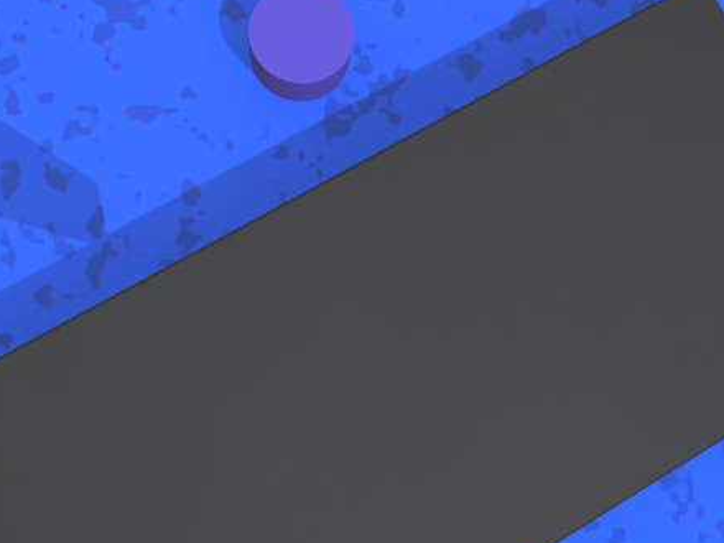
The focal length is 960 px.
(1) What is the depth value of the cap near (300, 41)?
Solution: roughly 22.8 cm
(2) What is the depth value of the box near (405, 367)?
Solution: roughly 21.1 cm
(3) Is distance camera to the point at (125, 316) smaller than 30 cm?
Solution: yep
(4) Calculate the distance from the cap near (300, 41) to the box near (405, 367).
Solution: roughly 8.1 cm
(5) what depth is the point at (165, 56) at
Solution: roughly 23.8 cm
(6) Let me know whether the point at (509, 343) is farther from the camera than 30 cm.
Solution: nope
